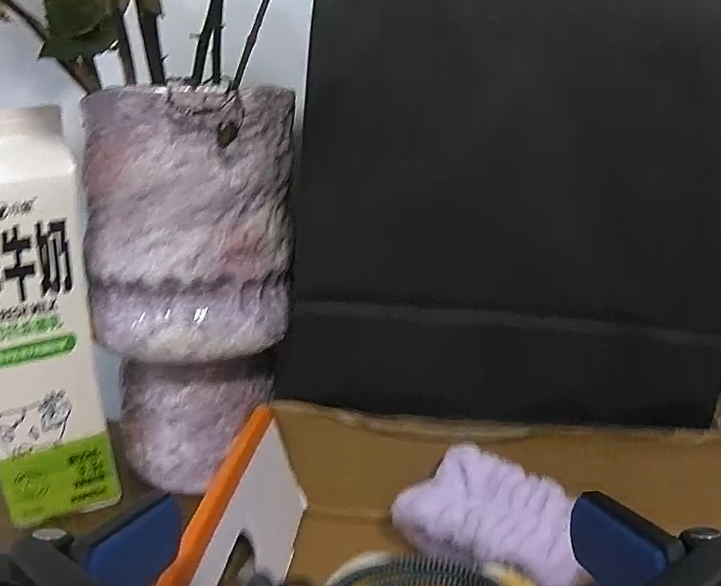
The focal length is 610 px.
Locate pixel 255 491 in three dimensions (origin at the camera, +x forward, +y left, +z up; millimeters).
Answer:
(278, 51, -94)

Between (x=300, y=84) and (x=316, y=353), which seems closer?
(x=316, y=353)

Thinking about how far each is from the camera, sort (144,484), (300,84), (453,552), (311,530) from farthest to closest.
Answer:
1. (300,84)
2. (144,484)
3. (311,530)
4. (453,552)

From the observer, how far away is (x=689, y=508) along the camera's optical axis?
12.34 inches

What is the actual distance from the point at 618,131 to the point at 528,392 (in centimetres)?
14.9

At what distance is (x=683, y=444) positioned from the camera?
30.2cm

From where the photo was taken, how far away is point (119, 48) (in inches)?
11.19

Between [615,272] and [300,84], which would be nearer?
[615,272]

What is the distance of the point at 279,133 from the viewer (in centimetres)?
31.8

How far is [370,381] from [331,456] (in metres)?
0.047

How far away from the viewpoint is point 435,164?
11.93 inches

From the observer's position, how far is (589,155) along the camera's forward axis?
0.965 ft

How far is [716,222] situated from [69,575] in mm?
330

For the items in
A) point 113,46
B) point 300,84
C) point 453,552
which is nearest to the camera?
point 453,552

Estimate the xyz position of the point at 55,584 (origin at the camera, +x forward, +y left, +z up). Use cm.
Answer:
(7.4, 4.5, -4.1)

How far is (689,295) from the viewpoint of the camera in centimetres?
30.3

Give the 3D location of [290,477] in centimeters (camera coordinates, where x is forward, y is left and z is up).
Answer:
(32.9, 3.9, -10.2)

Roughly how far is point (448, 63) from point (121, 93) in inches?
6.47

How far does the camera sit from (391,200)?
308 mm

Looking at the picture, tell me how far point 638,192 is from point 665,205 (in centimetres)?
1.7

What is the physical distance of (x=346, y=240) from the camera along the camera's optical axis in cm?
31.4

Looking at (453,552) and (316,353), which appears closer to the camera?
(453,552)

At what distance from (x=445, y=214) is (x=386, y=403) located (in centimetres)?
10.7
